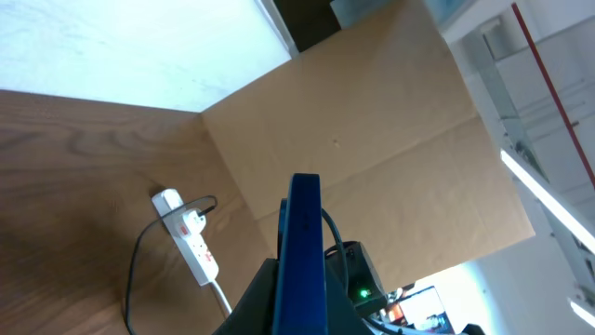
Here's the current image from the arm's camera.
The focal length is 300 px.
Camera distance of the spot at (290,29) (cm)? 86.5 cm.
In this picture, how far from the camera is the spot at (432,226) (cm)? 94.2 cm.
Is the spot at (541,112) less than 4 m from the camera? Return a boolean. True
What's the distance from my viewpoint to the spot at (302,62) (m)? 0.928 m.
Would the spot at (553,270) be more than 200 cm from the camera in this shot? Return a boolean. True
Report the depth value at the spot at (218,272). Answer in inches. 27.5 in.
